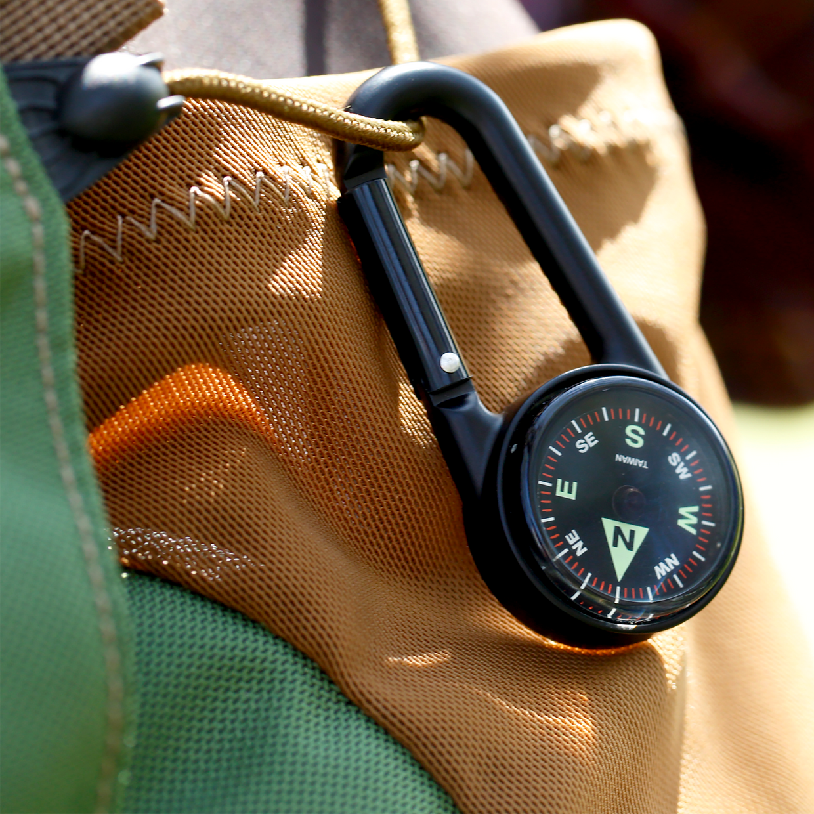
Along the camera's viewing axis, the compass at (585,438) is 15.0 centimeters out.
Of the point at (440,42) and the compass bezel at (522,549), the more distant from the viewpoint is the point at (440,42).
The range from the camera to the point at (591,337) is 16.0 centimeters.
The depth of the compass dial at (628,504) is 15.0 centimeters.
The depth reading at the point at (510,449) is 14.8 centimeters.
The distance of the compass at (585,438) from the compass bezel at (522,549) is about 1.4 centimeters.
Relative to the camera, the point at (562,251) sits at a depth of 15.8 centimeters.
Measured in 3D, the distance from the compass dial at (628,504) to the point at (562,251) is 2.8 centimeters.
